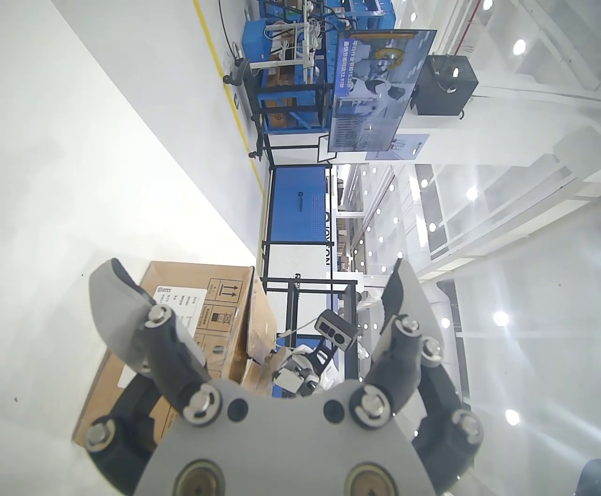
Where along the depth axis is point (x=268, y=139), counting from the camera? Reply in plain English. Close to 3.52 meters.
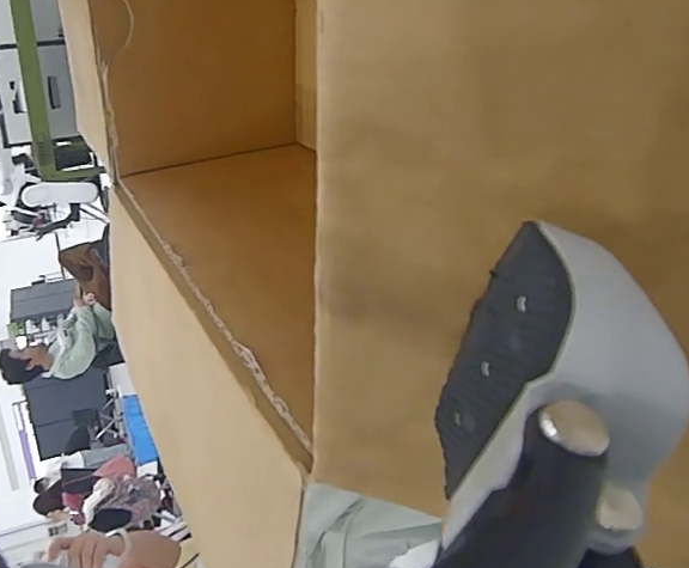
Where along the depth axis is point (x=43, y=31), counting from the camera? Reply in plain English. Close to 1.56 meters.
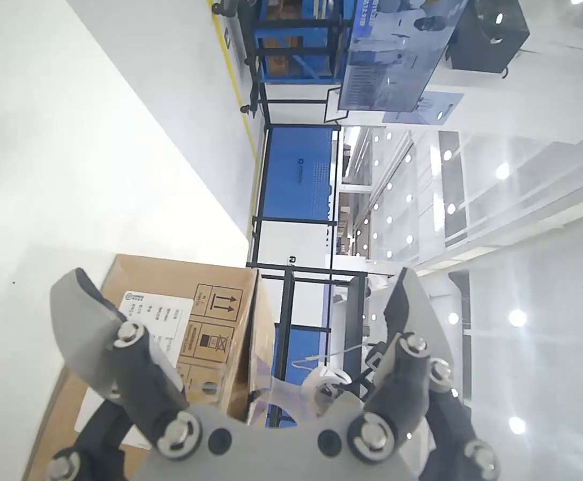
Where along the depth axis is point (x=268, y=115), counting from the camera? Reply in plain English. Close to 3.78 meters.
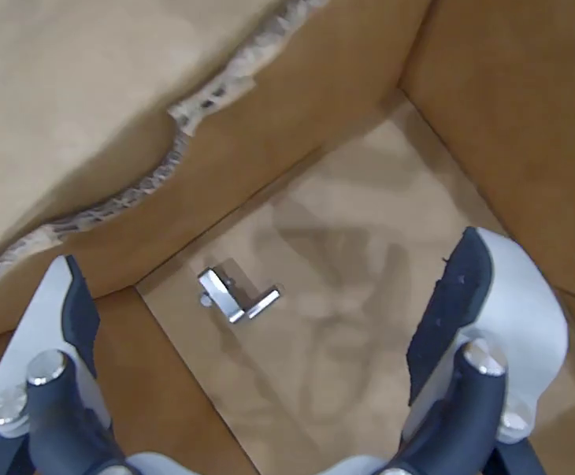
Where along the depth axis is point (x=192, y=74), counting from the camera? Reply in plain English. Close to 0.09 meters.
